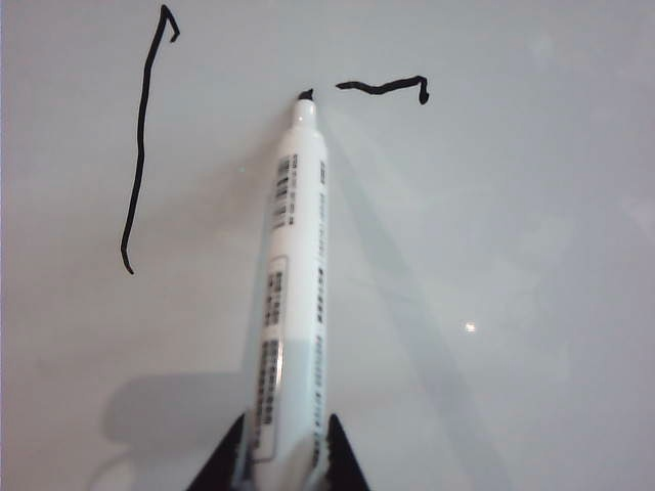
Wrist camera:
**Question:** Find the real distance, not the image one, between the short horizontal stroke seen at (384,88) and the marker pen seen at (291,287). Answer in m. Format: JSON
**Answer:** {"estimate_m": 0.08}

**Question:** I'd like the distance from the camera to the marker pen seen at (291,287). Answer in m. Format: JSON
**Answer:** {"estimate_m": 0.11}

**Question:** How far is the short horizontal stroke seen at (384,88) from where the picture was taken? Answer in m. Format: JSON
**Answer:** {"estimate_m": 0.15}

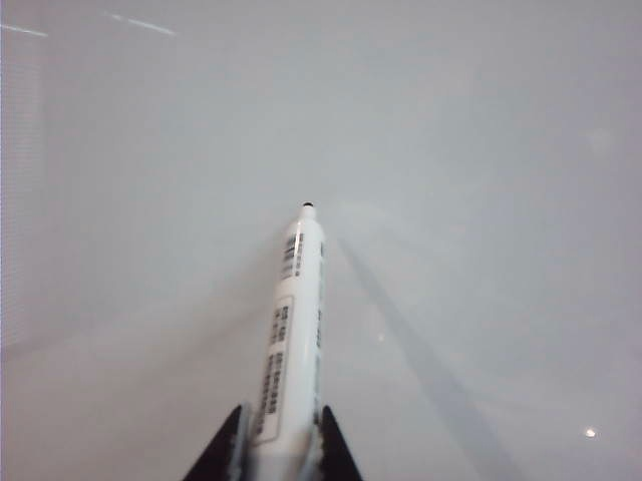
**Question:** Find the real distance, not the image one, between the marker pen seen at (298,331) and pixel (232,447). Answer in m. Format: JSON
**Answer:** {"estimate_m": 0.04}

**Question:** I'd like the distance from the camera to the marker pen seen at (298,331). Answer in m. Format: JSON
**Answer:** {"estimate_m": 0.12}

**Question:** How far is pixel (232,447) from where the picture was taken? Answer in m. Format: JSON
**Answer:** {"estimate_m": 0.08}

